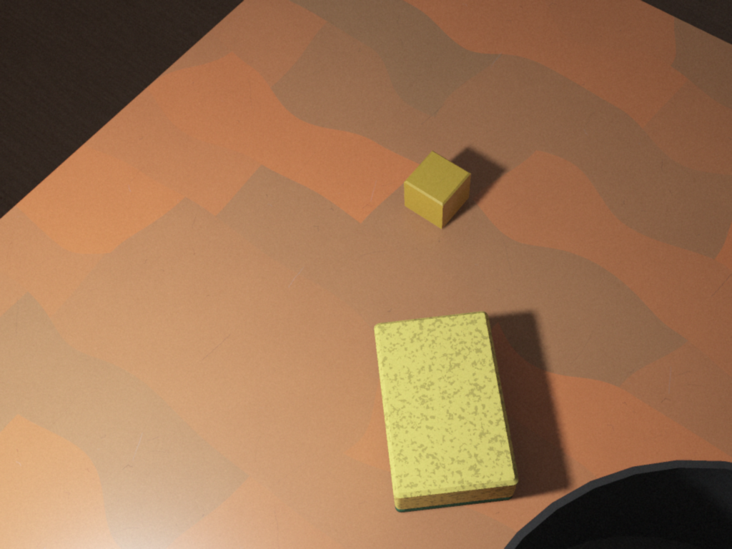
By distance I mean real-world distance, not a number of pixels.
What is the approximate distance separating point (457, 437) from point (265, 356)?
0.123 meters

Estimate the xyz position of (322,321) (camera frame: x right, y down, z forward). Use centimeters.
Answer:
(-2.5, 2.7, 50.2)

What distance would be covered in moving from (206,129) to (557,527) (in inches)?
13.26

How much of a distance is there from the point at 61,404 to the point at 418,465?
0.667ft

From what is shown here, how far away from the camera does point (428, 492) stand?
42.1cm

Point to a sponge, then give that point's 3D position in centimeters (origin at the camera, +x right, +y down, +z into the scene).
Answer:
(444, 412), at (3.9, 6.8, 43.8)

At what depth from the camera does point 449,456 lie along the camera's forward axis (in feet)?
1.403

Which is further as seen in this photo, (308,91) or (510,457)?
(308,91)

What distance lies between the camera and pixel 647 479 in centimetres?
34.6

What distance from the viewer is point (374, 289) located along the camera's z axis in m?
0.510

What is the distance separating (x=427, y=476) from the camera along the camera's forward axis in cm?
42.4

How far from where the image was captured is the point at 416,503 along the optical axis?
43.4cm

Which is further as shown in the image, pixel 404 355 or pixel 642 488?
pixel 404 355

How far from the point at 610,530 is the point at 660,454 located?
5.9cm

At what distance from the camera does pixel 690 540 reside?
425mm

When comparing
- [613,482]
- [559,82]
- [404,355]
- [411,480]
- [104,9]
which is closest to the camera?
[613,482]

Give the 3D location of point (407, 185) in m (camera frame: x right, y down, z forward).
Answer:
(0.024, -0.051, 0.511)

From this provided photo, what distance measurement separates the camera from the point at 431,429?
1.426ft
